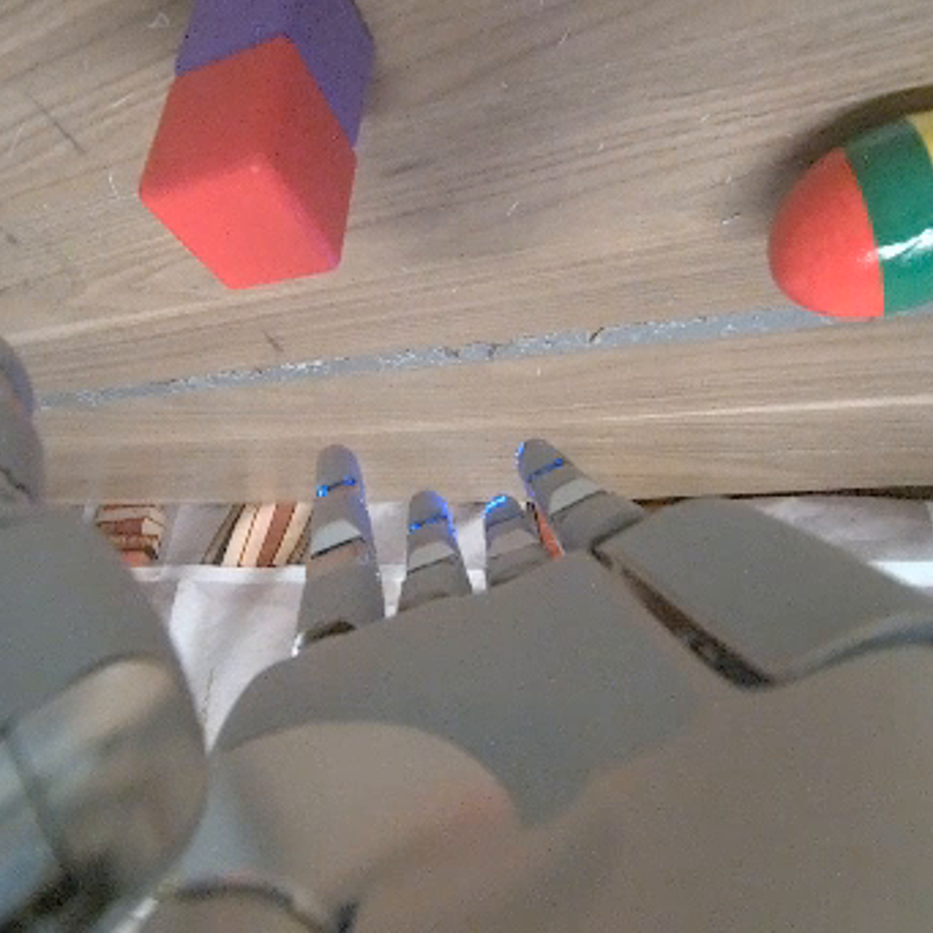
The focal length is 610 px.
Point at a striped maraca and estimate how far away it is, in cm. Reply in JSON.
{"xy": [909, 197], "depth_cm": 18.1}
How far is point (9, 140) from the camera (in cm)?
26.2
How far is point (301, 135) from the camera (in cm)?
15.8
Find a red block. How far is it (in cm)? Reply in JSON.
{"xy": [255, 184], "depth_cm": 15.0}
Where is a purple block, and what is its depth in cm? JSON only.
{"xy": [271, 17], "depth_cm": 16.1}
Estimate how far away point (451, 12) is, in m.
0.191
